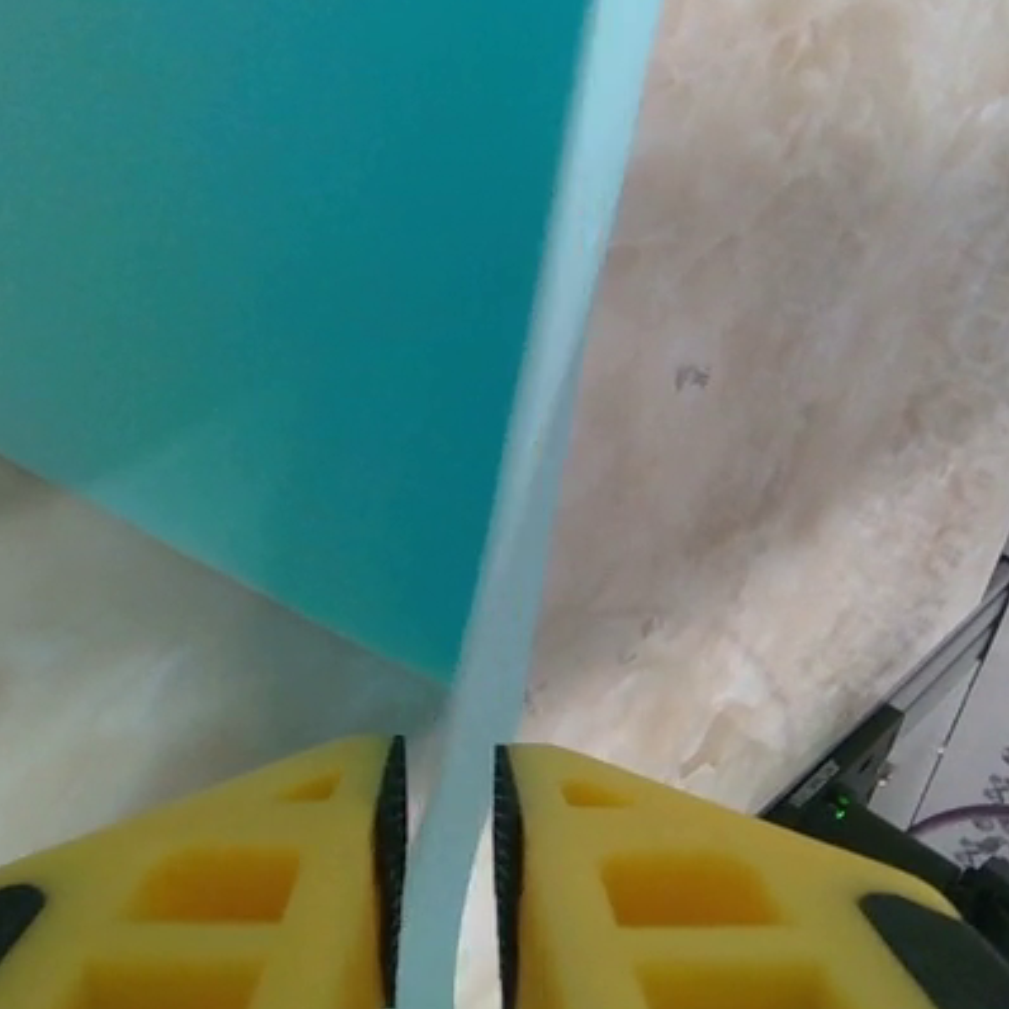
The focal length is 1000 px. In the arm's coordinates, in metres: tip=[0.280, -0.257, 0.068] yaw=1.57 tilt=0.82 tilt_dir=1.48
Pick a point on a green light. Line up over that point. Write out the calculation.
Green light: at (842, 809)
Going straight down, the gripper lands at: (135, 548)
Offset right in the image ≈ 0.291 m
Offset up in the image ≈ -0.290 m
Image right, in the arm's axes = (cos(yaw), sin(yaw)) = (cos(1.57), sin(1.57)) = (0.001, 1.000)
Image up, in the arm's axes = (-sin(yaw), cos(yaw)) = (-1.000, 0.001)
Move = offset right × image right + offset up × image up = 0.291 × (0.001, 1.000) + (-0.290) × (-1.000, 0.001) = (0.290, 0.291) m
New position = tip + move = (0.280, -0.257) + (0.290, 0.291) = (0.570, 0.034) m
Length of the move = √(0.290² + 0.291²) = 0.411 m
Lined up already (within 0.02 m)? 0.411 ≥ 0.02, so no
